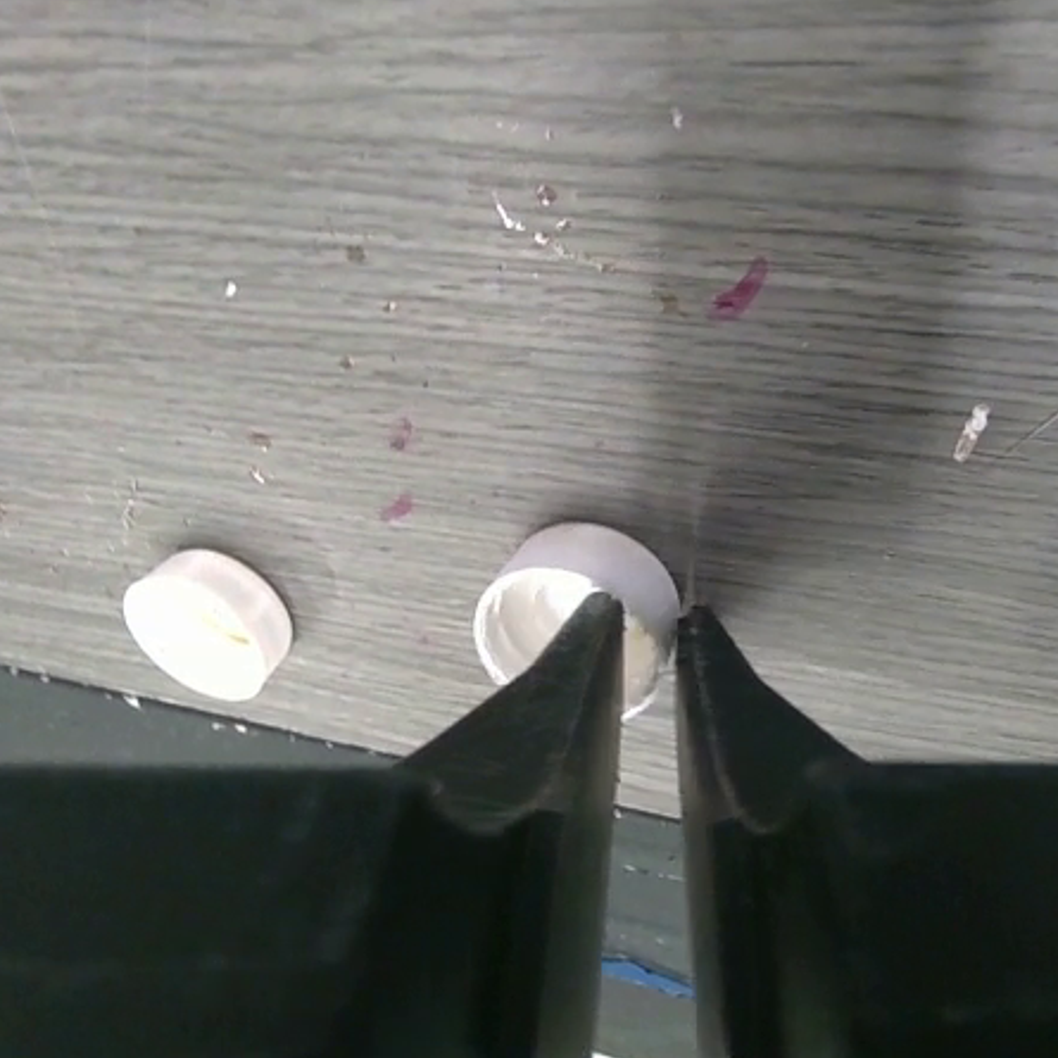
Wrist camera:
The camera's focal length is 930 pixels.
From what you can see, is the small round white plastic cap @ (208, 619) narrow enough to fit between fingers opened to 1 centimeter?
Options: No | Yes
No

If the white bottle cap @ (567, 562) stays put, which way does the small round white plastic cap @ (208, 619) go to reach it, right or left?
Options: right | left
right

